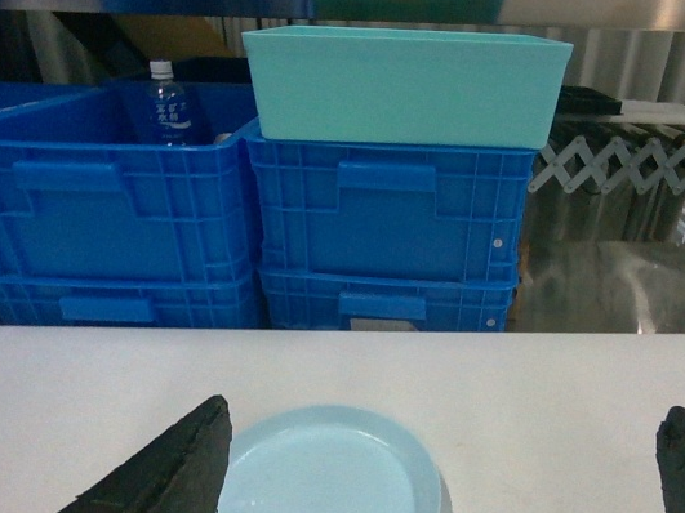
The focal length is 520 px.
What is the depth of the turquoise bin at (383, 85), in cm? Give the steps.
Physical size ≈ 30.0 cm
Opposite edges: (252, 80), (559, 93)
Size in the image = √((559 − 252)² + (93 − 80)²) = 307 px
Depth = focal length × physical size / size in the image = 520 × 30.0 / 307 = 50.8 cm
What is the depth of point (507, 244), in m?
0.59
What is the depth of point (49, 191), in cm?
53.0
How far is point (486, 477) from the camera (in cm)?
41.8
